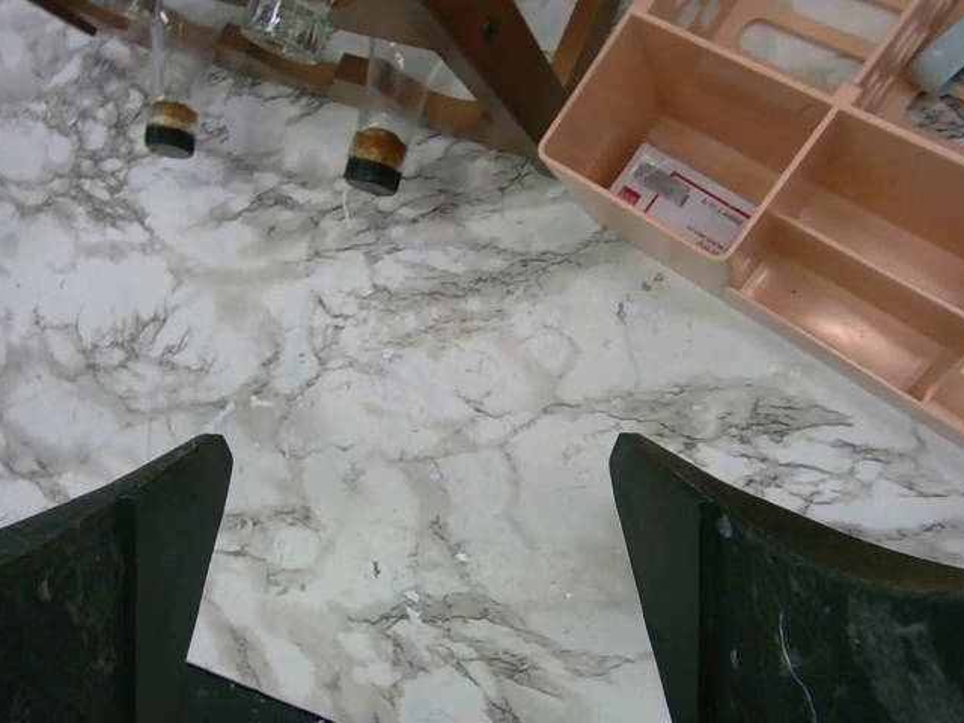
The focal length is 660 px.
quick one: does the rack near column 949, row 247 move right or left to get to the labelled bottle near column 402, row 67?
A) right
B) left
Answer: B
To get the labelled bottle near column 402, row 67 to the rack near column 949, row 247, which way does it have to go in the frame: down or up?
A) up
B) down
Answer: B
